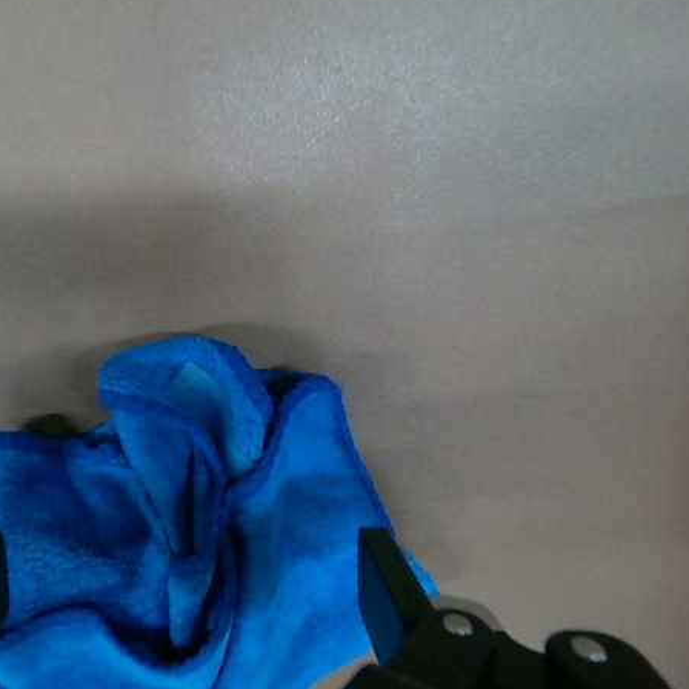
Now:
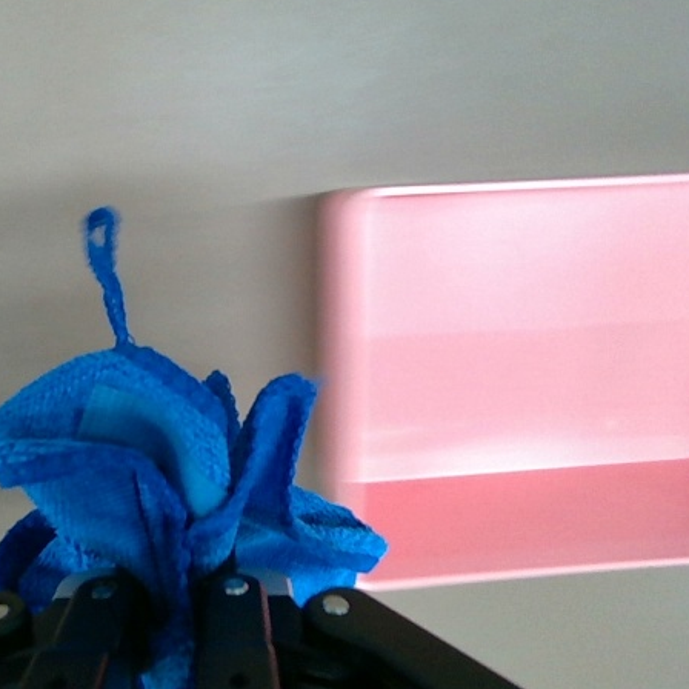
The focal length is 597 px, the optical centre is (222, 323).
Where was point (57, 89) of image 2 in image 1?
out of view
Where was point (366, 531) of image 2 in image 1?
moved
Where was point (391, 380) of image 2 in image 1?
out of view
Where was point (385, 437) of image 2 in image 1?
out of view
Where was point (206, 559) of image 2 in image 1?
on the gripper
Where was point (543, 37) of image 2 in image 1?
out of view
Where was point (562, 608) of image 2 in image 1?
out of view
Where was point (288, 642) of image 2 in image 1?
on the gripper
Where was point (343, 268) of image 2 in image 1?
out of view
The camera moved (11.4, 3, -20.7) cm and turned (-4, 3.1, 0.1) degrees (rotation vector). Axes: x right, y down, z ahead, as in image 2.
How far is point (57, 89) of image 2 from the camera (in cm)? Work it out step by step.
In image 1: out of view, so can't triangulate
Depth ≈ 35.0 cm
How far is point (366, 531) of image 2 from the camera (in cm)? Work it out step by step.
In image 1: it moved, so can't triangulate
Depth ≈ 18.2 cm
